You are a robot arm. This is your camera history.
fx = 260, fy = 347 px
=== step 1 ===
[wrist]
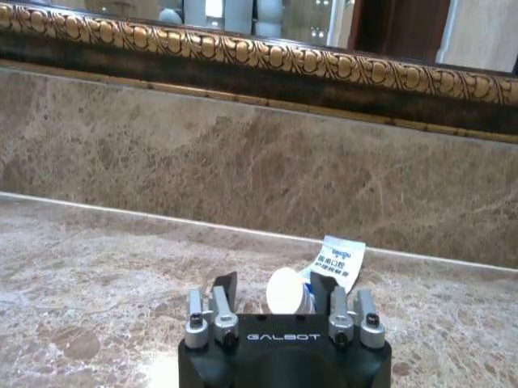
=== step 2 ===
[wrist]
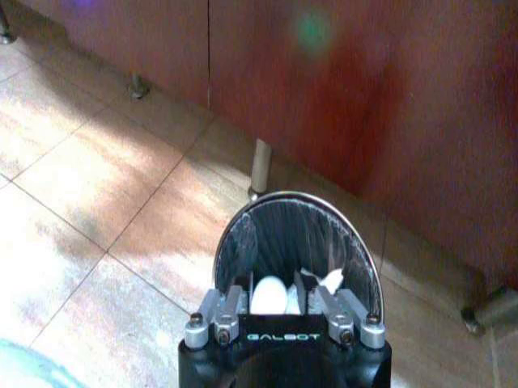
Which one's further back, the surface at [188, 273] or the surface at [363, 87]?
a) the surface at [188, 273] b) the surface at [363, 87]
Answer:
a
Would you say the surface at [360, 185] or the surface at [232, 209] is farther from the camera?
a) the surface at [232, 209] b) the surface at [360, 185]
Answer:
a
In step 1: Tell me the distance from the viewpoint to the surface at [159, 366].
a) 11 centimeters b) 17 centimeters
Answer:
b
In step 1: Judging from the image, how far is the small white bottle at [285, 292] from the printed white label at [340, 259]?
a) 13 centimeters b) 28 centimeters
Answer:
a
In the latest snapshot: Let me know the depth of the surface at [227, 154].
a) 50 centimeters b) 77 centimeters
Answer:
b
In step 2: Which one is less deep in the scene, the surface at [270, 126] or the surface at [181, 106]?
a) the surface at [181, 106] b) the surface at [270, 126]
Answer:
b
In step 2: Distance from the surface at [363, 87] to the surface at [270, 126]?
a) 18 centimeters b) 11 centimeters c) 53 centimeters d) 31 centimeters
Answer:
a
